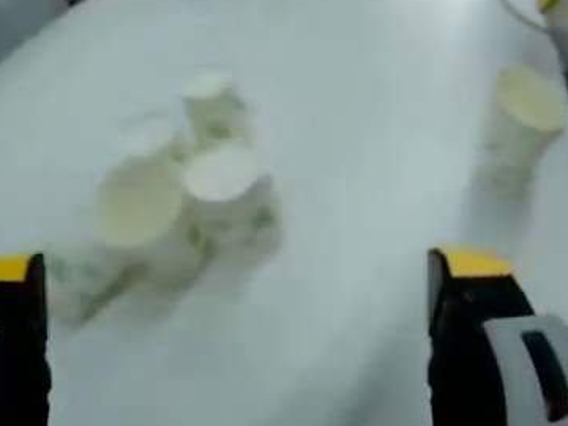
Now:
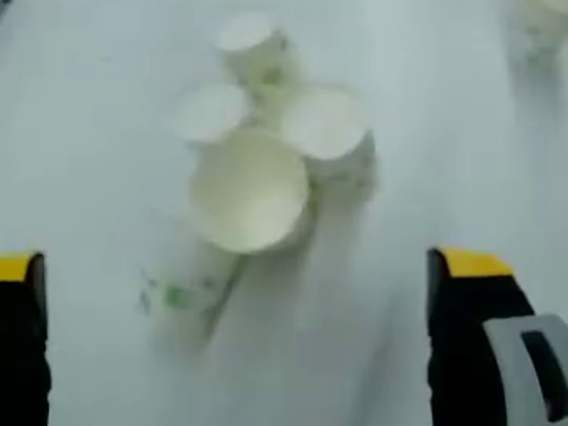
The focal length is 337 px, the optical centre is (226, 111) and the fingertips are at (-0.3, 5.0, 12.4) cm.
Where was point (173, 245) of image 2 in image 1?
[75, 233]
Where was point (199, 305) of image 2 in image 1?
[76, 284]
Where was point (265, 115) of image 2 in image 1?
[190, 156]
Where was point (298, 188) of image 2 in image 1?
[171, 215]
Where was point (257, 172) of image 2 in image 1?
[146, 191]
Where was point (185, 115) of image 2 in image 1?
[131, 136]
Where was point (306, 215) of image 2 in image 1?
[185, 247]
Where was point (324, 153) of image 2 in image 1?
[202, 195]
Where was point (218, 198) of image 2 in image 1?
[115, 202]
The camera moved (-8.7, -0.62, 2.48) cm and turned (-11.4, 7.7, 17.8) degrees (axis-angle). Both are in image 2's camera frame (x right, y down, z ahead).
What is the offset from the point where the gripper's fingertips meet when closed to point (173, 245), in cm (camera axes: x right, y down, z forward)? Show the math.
Same point in image 1: (75, 233)
Lens distortion: too large to triangulate
Depth: about 21.8 cm
Right of the camera: about -3.6 cm
Down from the camera: about 9.3 cm
From the fingertips = (right, down, depth) - fingertips = (-3.6, 9.3, 21.8) - (-0.3, 5.0, 12.4) = (-3.3, 4.3, 9.4) cm
Is that point where the fingertips would close? no
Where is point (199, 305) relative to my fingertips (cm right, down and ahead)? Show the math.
Same point in image 1: (76, 284)
Lens distortion: too large to triangulate
Depth: about 19.9 cm
Right of the camera: about -1.8 cm
Down from the camera: about 13.0 cm
From the fingertips = (right, down, depth) - fingertips = (-1.8, 13.0, 19.9) - (-0.3, 5.0, 12.4) = (-1.5, 8.0, 7.5) cm
Is that point where the fingertips would close? no
